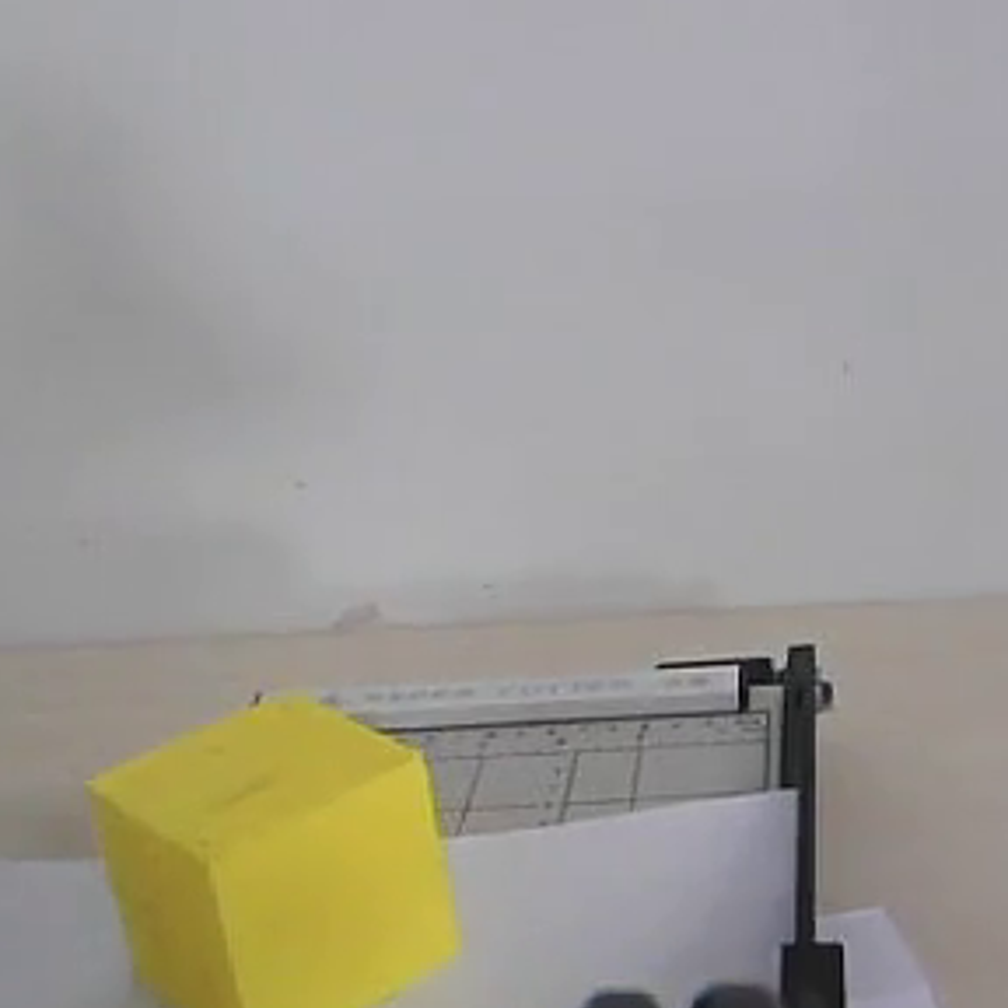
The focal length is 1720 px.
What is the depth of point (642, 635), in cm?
69.0
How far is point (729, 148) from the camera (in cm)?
61.2
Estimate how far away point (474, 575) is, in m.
0.706
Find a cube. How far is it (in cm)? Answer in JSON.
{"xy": [278, 866], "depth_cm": 40.2}
